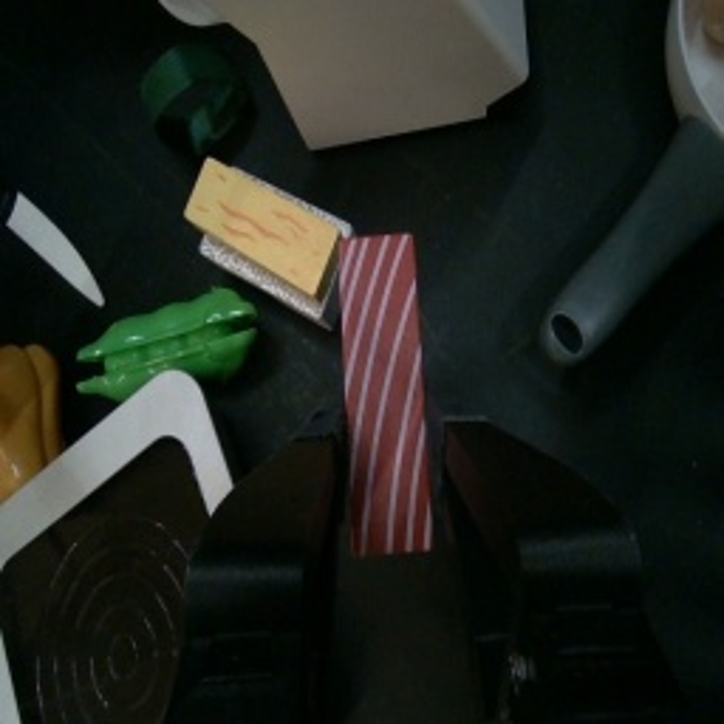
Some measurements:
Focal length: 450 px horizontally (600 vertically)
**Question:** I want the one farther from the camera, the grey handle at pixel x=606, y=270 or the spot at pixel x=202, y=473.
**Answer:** Probably the spot at pixel x=202, y=473.

